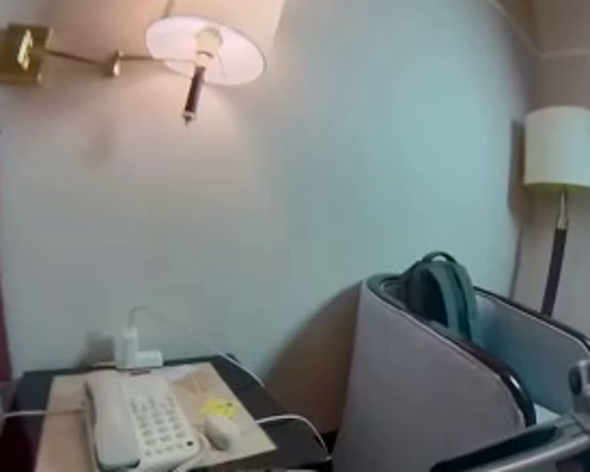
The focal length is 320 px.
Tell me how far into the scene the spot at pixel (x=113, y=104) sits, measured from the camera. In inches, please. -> 25.5 in
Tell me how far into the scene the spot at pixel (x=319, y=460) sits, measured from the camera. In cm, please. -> 42.4 cm
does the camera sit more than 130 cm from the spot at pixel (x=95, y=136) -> no
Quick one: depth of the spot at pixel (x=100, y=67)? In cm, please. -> 62.6 cm
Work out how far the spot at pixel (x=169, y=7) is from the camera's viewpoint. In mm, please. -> 514 mm
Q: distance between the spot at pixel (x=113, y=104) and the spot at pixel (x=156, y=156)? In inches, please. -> 5.8 in
